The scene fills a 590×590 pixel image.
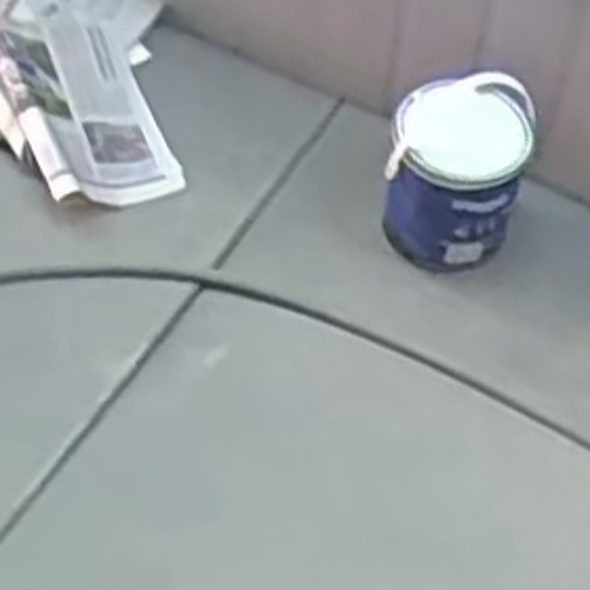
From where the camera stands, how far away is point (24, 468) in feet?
4.60

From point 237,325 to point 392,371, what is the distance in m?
0.17

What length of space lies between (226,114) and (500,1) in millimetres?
359

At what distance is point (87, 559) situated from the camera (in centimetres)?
119.5

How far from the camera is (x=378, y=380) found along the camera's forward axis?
54.60 inches

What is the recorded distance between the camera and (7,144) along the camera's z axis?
155.4 cm

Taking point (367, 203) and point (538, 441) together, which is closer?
point (538, 441)

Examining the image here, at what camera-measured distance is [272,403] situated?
1.34 meters

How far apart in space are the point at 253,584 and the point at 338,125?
64.7 centimetres

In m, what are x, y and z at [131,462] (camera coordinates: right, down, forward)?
(-0.157, 0.161, 1.268)

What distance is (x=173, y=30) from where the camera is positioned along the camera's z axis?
1702mm

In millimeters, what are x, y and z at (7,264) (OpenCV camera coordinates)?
(-313, -33, 1446)

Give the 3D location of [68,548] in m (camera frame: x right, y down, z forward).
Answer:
(-0.208, 0.233, 1.201)

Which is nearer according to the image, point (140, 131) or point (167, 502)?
point (167, 502)

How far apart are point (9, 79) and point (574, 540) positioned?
82.5 centimetres

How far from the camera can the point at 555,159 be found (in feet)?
5.13

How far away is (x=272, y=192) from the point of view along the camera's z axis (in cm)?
157.9

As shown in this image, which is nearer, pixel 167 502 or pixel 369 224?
pixel 167 502

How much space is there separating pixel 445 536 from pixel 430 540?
1.6cm

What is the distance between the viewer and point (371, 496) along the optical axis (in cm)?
127.4

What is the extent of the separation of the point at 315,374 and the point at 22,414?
0.31m
